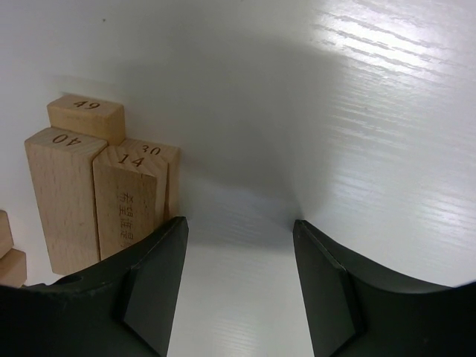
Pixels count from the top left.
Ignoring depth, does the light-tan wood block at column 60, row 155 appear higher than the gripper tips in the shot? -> Yes.
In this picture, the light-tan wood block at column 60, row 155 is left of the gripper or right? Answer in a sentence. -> For alignment with the light-tan wood block at column 60, row 155, the direction of travel is left.
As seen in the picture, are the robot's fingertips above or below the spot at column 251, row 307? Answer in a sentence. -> The robot's fingertips appear above the spot at column 251, row 307 in the picture.
